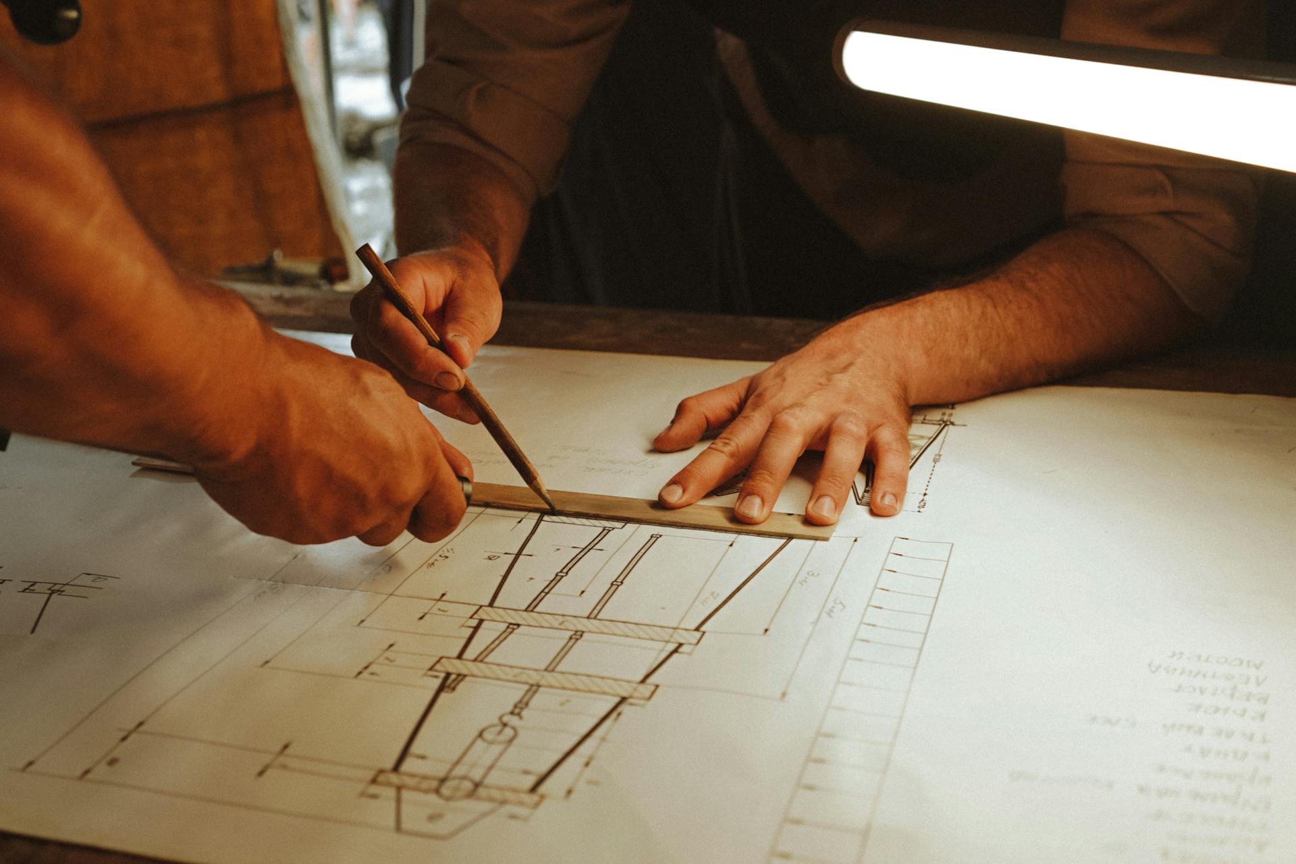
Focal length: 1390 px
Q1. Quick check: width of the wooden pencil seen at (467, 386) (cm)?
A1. 0.8 centimeters

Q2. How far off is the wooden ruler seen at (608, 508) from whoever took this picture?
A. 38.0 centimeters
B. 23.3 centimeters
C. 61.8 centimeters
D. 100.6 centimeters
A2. C.

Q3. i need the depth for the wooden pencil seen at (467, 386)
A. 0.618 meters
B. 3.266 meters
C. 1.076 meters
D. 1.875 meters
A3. A.

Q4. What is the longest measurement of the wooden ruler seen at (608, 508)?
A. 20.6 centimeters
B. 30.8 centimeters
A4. B.

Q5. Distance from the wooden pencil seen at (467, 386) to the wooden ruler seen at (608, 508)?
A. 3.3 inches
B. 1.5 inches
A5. A.

